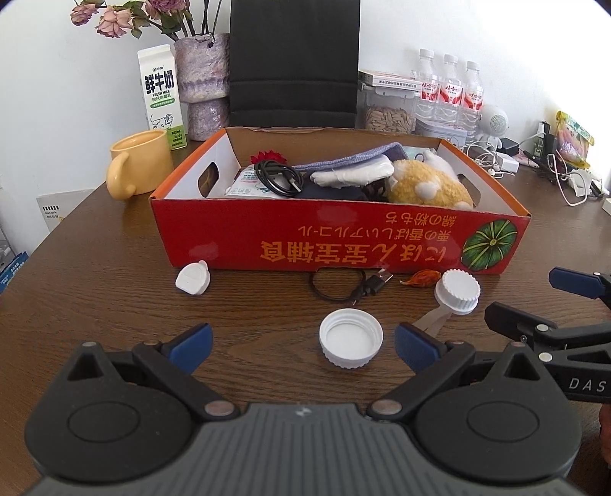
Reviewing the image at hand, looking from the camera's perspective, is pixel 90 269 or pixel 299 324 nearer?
pixel 299 324

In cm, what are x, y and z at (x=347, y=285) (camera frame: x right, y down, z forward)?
(3.6, 2.5, 23.3)

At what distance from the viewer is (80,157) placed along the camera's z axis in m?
0.690

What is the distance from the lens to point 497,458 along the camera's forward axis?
0.115ft

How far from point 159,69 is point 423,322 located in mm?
595

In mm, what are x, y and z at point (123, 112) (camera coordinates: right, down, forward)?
(-507, -402, 610)

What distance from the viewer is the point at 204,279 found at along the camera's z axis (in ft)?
0.723

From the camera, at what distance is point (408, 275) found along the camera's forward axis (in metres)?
0.241

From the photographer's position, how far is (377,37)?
1.596 ft

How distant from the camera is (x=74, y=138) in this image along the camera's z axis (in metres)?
0.646

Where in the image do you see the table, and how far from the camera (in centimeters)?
(96, 298), 21.4 centimeters

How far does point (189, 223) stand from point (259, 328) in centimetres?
9.6

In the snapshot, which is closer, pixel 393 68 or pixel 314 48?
pixel 314 48

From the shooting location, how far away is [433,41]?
47.0 cm

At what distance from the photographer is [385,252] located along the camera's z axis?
223mm

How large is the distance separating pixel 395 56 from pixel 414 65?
0.050 metres

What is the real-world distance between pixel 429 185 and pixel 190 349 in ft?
0.761

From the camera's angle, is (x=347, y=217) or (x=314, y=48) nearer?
(x=347, y=217)
